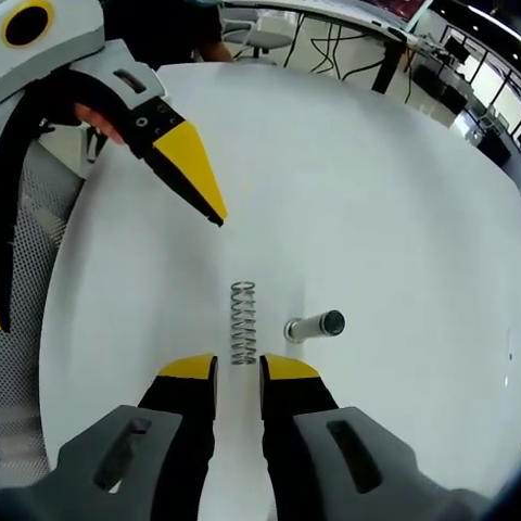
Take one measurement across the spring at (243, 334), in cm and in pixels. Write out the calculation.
Actual size ≈ 5.5 cm
Edge pixels: (243, 281), (243, 365)
Apparent size = 365 − 281 = 84 px
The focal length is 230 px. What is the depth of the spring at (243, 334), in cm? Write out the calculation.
Distance = focal length × actual size ÷ apparent size = 230 × 5.5 ÷ 84 = 15.1 cm
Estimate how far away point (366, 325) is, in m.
0.142
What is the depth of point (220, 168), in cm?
19.0
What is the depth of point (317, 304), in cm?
14.8
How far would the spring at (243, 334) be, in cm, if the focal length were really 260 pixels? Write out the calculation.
Distance = focal length × actual size ÷ apparent size = 260 × 5.5 ÷ 84 = 17.0 cm
